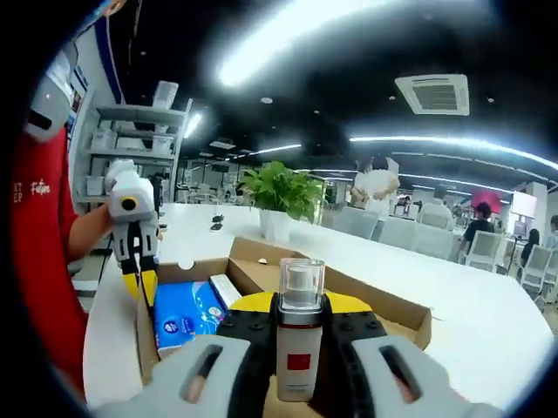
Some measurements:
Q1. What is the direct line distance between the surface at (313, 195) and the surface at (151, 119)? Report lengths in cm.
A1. Around 257.6 centimeters

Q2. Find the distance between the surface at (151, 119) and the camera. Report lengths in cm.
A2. Around 171.7 centimeters

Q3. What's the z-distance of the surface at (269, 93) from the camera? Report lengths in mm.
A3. Around 2706 millimeters

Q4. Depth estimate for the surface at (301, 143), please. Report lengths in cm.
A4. Around 477.0 centimeters

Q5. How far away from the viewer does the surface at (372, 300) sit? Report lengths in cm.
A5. Around 24.9 centimeters

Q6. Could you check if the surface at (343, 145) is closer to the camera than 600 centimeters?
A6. Yes

